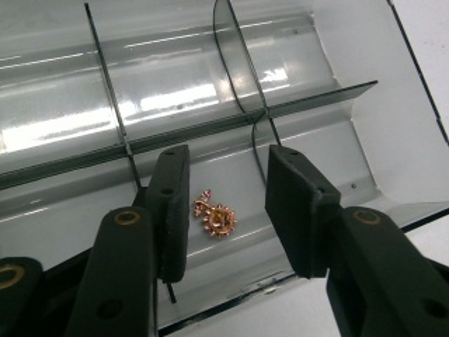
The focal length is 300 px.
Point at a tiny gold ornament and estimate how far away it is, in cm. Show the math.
Location: (219, 221)
Endpoints: (198, 199), (230, 231)
Size in the image = √((230 - 198)² + (231 - 199)²) = 45 px
Physical size ≈ 2.0 cm
Distance = focal length × physical size / size in the image = 300 × 2.0 / 45 = 13.3 cm
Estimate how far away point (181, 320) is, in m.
0.087
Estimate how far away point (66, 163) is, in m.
0.117
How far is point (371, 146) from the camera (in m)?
0.156
